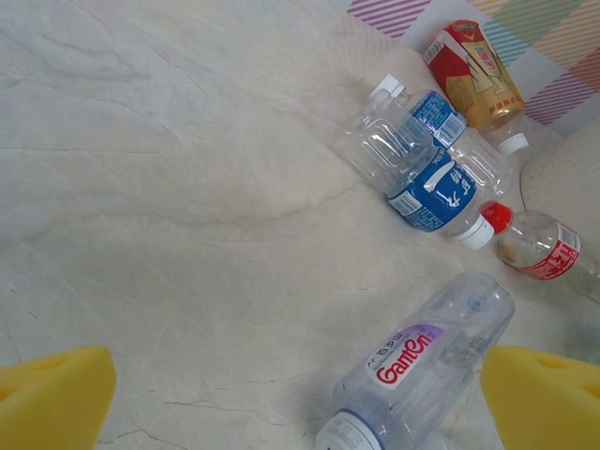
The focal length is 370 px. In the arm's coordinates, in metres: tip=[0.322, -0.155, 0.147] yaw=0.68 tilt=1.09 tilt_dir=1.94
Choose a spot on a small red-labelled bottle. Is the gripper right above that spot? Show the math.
Small red-labelled bottle: pixel (534, 243)
Going straight down, the gripper lands at: (172, 408)
Gap right in the image ≈ 0.302 m
Gap up in the image ≈ 0.148 m
Image right, in the arm's axes = (cos(yaw), sin(yaw)) = (cos(0.68), sin(0.68)) = (0.778, 0.629)
Image up, in the arm's axes = (-sin(yaw), cos(yaw)) = (-0.629, 0.778)
Move = gap right · image right + gap up · image up = 0.302 · (0.778, 0.629) + 0.148 · (-0.629, 0.778) = (0.142, 0.305) m
New position = tip + move = (0.322, -0.155) + (0.142, 0.305) = (0.464, 0.150) m
Length of the move = √(0.142² + 0.305²) = 0.336 m
Lined up (within 0.02 m)? 0.336 ≥ 0.02, so no
